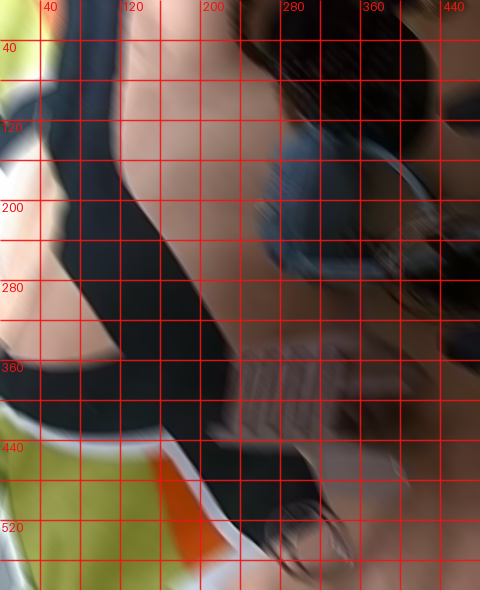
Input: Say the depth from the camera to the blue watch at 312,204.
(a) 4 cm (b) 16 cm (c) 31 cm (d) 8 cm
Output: b
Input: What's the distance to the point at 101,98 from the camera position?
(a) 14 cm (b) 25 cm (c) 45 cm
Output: b
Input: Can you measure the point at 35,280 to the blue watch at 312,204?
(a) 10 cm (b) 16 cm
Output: b
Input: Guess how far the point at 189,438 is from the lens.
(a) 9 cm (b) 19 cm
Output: b
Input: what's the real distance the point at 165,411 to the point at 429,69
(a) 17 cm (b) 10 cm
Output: a
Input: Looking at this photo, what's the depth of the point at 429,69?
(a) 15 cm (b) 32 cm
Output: a
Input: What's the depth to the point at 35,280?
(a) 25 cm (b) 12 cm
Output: a
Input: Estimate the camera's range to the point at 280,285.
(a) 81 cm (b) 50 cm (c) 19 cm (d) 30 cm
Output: c
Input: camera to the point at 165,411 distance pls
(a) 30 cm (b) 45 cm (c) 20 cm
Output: c
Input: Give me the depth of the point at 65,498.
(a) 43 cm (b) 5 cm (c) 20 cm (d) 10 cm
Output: c
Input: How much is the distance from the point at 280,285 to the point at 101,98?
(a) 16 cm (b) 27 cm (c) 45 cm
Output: a
